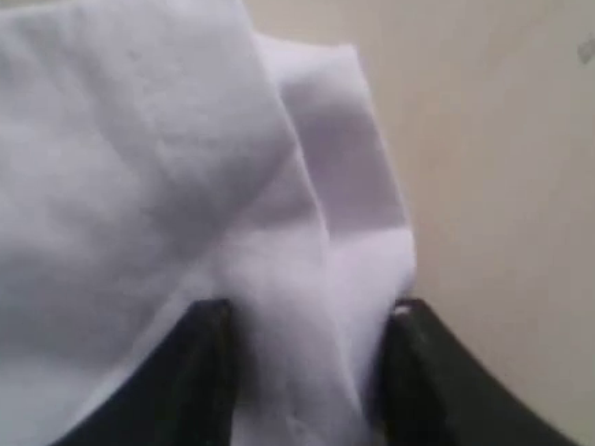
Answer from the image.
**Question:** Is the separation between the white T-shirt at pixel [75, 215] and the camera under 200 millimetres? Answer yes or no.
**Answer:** yes

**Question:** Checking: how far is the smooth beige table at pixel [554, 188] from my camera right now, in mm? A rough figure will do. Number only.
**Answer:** 116

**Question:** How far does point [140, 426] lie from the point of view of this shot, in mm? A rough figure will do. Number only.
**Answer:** 79

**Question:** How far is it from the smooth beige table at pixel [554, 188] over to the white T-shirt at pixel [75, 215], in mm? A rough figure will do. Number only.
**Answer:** 84

